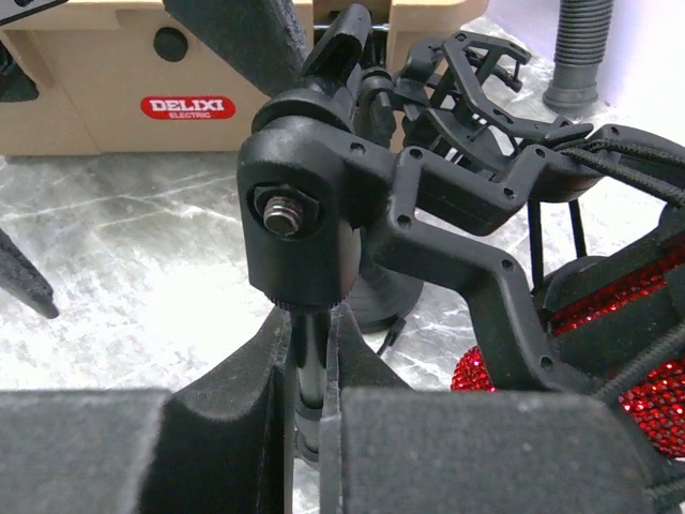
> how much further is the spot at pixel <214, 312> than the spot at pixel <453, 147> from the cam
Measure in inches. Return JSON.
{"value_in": 5.2}
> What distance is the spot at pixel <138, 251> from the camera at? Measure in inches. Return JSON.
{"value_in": 15.3}
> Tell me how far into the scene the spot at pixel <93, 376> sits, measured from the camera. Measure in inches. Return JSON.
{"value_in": 13.1}
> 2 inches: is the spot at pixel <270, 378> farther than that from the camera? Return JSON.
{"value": true}
